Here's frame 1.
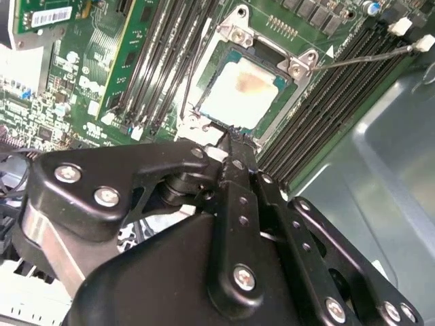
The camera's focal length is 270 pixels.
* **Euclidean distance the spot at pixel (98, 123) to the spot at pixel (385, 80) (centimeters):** 22.4
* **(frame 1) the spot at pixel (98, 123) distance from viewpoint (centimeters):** 22.5
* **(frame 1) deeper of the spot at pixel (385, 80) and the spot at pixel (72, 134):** spot at pixel (72, 134)
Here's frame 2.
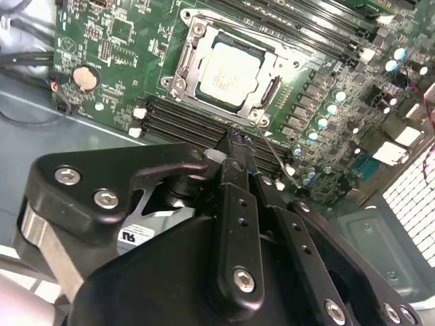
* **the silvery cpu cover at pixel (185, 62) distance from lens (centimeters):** 21.7
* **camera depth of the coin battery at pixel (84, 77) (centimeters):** 22.9
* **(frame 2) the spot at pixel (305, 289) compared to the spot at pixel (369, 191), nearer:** spot at pixel (305, 289)
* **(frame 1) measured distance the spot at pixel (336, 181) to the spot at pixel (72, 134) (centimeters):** 22.2
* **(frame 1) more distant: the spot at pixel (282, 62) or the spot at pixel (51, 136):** spot at pixel (51, 136)
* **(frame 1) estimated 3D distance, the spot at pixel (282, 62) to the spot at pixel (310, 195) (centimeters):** 11.3
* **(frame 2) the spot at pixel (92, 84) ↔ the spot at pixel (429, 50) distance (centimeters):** 27.3
